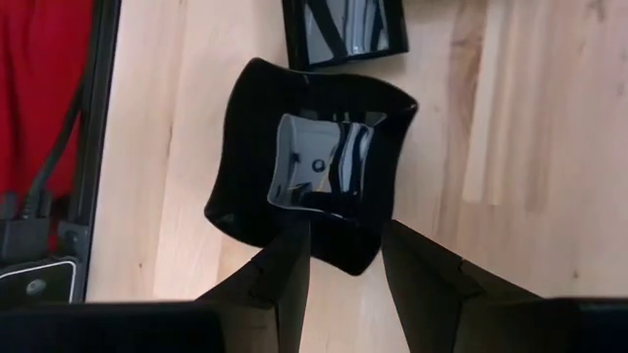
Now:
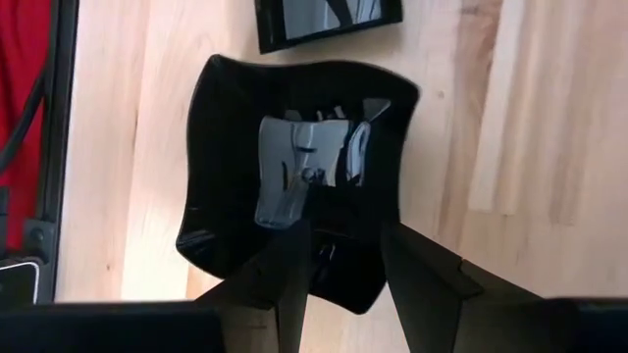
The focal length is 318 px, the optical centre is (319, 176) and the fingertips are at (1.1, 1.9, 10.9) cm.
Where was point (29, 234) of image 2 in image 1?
[64, 236]
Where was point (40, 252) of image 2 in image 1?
[75, 252]
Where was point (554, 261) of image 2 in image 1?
[531, 243]
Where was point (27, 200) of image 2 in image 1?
[62, 205]
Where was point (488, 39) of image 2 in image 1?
[473, 66]
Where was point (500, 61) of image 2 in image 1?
[483, 83]
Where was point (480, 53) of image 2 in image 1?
[467, 76]
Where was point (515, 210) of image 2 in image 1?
[500, 202]
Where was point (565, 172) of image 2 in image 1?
[537, 172]
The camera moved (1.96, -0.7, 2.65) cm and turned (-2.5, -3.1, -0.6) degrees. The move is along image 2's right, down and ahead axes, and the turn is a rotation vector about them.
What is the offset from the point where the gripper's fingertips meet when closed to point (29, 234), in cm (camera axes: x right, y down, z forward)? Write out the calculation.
Match in image 1: (64, 236)
Lens distortion: small
With the camera's turn undone = (64, 236) rotated by (2.5, 3.1, 0.6) degrees = (92, 217)
Disparity in x = 92 − 29 = 63 px
Pixels from centre = 92 − 319 = -227 px
Depth = (focal length × move right − pixels from centre × move ahead) / disparity = (318 × 1.96 − (-227) × 2.65) / 63 = (623.28 − (-601.55)) / 63 = 1224.83 / 63 = 19.4 cm
Right of the camera ≈ -18.0 cm
Down from the camera ≈ 3.6 cm
Offset = (right, down, depth) − fingertips = (-18.0, 3.6, 19.4) − (1.1, 1.9, 10.9) = (-19.1, 1.7, 8.5) cm
If I closed now, would that point be between the fingertips? no
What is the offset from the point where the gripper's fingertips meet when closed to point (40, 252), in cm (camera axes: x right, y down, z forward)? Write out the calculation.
Match in image 1: (75, 252)
Lens distortion: small
With the camera's turn undone = (75, 252) rotated by (2.5, 3.1, 0.6) degrees = (103, 233)
Disparity in x = 103 − 40 = 63 px
Pixels from centre = 103 − 319 = -216 px
Depth = (focal length × move right − pixels from centre × move ahead) / disparity = (318 × 1.96 − (-216) × 2.65) / 63 = (623.28 − (-572.4)) / 63 = 1195.68 / 63 = 19.0 cm
Right of the camera ≈ -16.9 cm
Down from the camera ≈ 4.6 cm
Offset = (right, down, depth) − fingertips = (-16.9, 4.6, 19.0) − (1.1, 1.9, 10.9) = (-18.0, 2.7, 8.1) cm
If I closed now, would that point be between the fingertips? no
